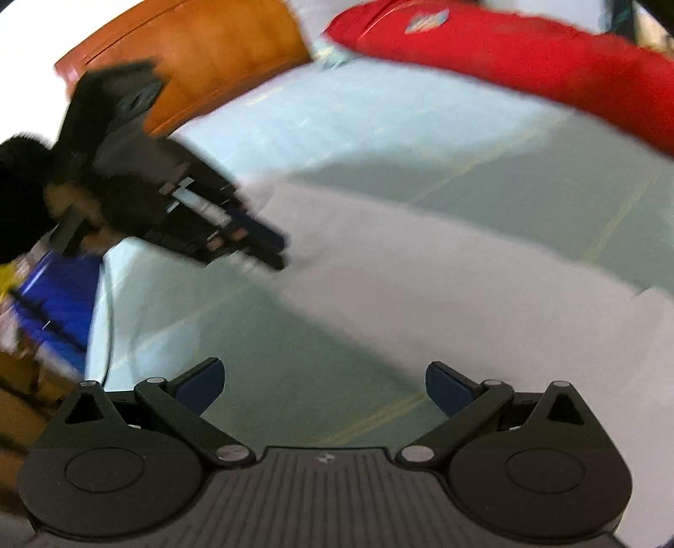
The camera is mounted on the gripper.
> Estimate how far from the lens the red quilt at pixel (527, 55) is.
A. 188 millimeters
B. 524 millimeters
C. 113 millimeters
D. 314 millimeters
D. 314 millimeters
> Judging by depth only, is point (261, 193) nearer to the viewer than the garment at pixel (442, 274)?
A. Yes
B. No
B. No
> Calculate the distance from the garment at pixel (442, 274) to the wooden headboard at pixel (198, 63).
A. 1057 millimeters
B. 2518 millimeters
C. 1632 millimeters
A. 1057 millimeters
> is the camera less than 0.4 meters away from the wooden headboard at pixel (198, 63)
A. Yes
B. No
B. No
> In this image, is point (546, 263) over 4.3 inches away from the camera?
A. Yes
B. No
A. Yes
